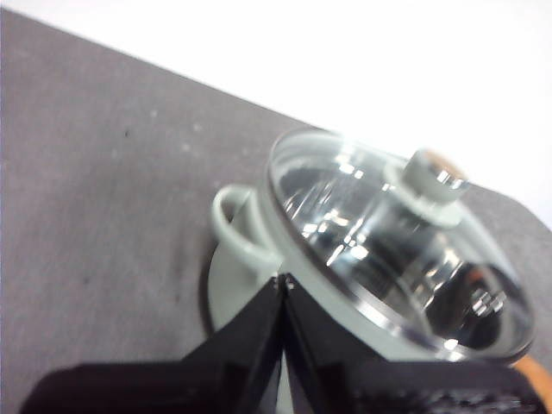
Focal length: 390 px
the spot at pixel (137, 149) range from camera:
48.1 cm
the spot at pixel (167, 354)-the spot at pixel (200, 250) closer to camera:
The spot at pixel (167, 354)
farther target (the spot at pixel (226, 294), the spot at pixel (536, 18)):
The spot at pixel (536, 18)
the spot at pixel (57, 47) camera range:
60.1 cm
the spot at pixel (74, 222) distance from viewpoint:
34.9 cm
